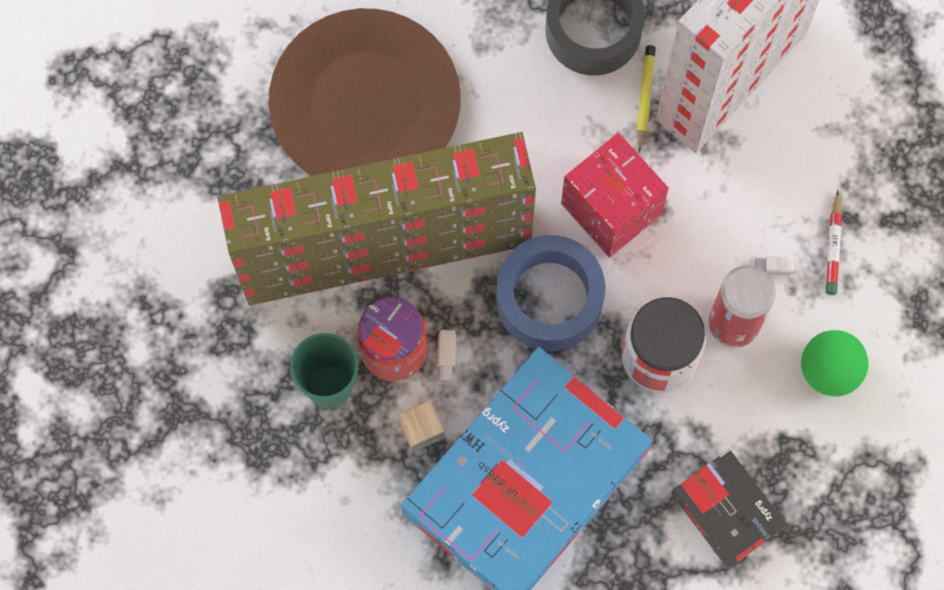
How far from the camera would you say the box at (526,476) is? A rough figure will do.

2.3 m

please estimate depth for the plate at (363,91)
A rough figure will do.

2.5 m

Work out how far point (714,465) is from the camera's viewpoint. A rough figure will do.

2.4 m

